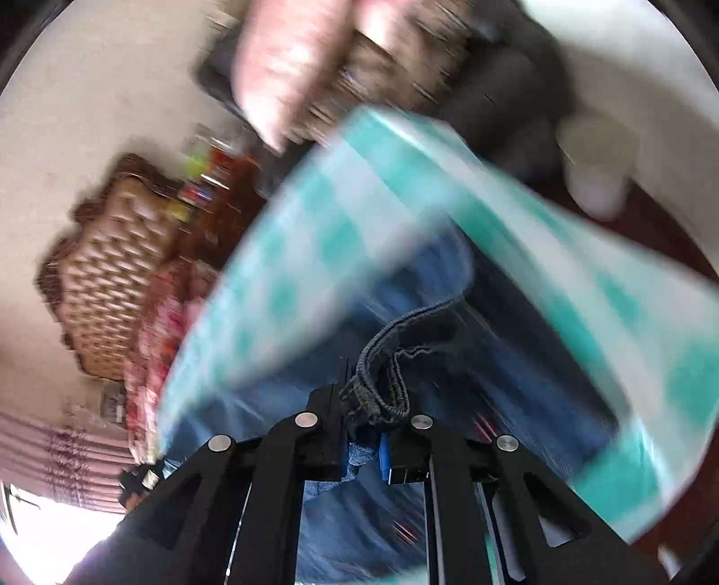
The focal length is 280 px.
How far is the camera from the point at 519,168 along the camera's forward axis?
1.990 feet

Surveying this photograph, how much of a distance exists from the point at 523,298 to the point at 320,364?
209 millimetres

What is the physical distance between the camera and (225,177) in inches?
38.54

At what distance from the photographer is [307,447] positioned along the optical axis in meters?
0.071

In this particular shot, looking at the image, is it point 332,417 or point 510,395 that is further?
point 510,395

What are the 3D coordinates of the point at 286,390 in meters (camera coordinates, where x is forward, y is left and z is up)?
(0.310, 0.088, -0.109)

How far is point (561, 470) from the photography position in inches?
4.52

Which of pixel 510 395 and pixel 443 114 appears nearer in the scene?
pixel 510 395

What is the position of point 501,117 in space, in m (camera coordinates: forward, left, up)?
(0.472, -0.320, 0.413)

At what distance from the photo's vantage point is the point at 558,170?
652 millimetres

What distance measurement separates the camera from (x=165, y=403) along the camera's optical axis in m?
0.715

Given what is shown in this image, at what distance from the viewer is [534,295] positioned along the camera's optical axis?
167 mm

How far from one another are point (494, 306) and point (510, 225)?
2.66 inches

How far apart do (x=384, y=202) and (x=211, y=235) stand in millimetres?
992

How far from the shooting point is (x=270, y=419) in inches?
12.12

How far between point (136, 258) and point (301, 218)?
151.8 cm

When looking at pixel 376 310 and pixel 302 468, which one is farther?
pixel 376 310

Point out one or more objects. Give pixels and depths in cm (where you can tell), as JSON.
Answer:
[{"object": "white cup", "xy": [598, 167]}, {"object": "checked cloth", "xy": [342, 243], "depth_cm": 32.2}, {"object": "jeans", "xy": [382, 360]}]
